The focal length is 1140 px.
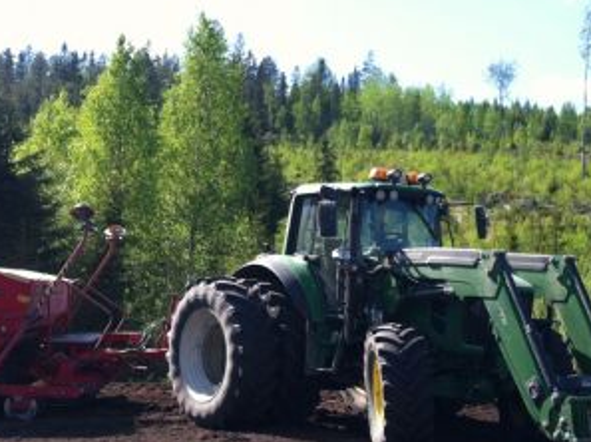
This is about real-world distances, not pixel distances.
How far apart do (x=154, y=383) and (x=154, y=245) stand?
8.08 m

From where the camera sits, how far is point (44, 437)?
10.9 m

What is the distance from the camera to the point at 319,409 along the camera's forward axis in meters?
12.9

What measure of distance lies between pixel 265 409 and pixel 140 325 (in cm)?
1024

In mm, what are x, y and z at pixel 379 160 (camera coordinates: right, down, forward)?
(4396, -3179, 59959)

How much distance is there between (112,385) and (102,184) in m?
11.8

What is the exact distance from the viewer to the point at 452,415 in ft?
38.5

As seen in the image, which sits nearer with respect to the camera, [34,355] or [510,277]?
[510,277]

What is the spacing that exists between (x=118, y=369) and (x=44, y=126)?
26.4 m

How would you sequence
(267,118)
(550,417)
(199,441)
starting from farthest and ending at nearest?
(267,118) → (199,441) → (550,417)

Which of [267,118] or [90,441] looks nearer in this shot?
[90,441]

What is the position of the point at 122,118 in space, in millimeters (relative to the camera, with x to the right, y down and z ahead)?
(-4038, -2384, 27030)

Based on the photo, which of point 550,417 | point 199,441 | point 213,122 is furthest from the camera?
point 213,122

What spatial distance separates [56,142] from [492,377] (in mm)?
27410

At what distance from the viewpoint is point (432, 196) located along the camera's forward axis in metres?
11.7

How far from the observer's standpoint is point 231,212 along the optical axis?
2417 cm

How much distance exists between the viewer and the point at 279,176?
34188 mm

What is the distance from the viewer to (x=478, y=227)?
38.3 ft

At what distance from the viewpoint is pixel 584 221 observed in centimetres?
3278

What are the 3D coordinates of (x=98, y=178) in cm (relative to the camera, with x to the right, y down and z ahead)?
(-454, -98, 2663)

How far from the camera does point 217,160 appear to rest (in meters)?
24.1

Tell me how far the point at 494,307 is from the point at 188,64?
52.4 ft

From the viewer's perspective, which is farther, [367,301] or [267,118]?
[267,118]
